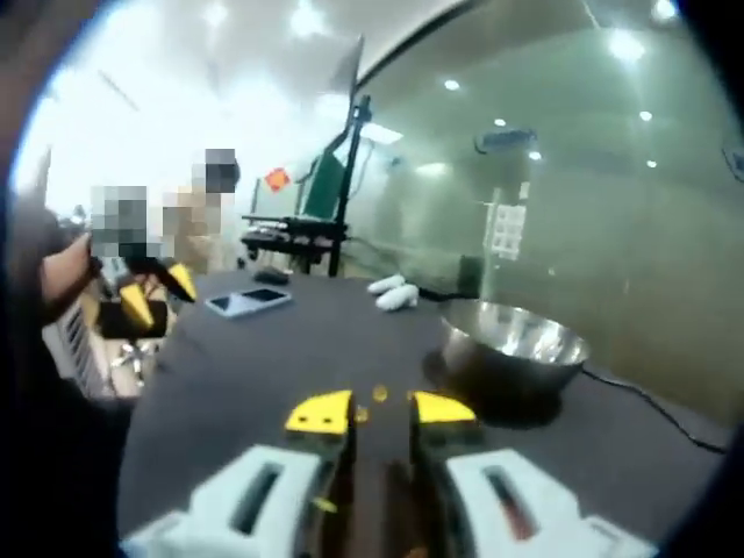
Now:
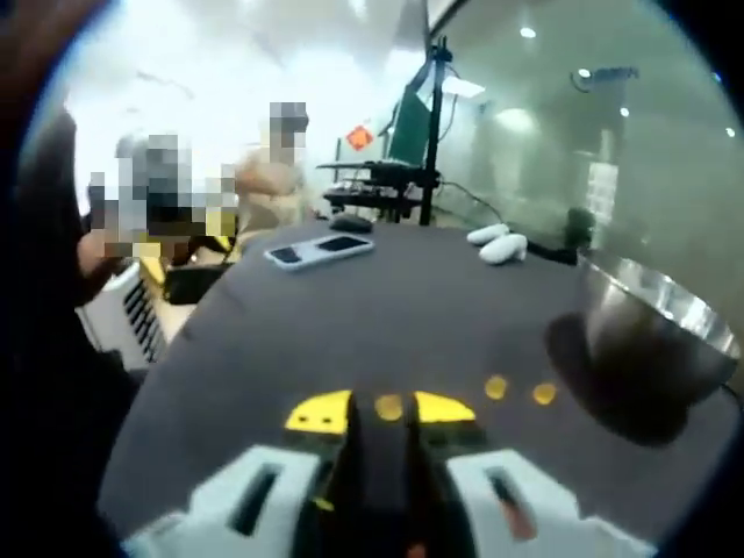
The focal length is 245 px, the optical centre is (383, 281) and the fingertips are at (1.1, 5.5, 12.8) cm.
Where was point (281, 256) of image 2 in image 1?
[220, 305]
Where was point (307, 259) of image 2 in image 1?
[241, 309]
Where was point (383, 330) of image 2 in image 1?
[307, 363]
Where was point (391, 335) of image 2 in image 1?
[313, 366]
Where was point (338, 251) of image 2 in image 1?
[263, 303]
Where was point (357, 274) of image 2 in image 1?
[282, 322]
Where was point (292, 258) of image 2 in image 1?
[228, 307]
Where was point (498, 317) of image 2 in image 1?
[387, 353]
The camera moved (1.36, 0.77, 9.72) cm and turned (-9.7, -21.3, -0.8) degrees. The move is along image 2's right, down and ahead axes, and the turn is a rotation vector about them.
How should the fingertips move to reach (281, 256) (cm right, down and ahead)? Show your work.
Same point in image 1: (220, 305)
Lens distortion: too large to triangulate
Estimated depth ≈ 32.6 cm
Right of the camera ≈ -14.3 cm
Down from the camera ≈ -3.5 cm
From the fingertips = (right, down, depth) − fingertips = (-14.3, -3.5, 32.6) − (1.1, 5.5, 12.8) = (-15.4, -9.0, 19.8) cm
Between the fingers? no
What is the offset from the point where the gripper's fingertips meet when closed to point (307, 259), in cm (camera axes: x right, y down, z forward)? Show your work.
Same point in image 1: (241, 309)
Lens distortion: too large to triangulate
Estimated depth ≈ 31.9 cm
Right of the camera ≈ -10.2 cm
Down from the camera ≈ -2.9 cm
From the fingertips = (right, down, depth) − fingertips = (-10.2, -2.9, 31.9) − (1.1, 5.5, 12.8) = (-11.3, -8.4, 19.1) cm
Between the fingers? no
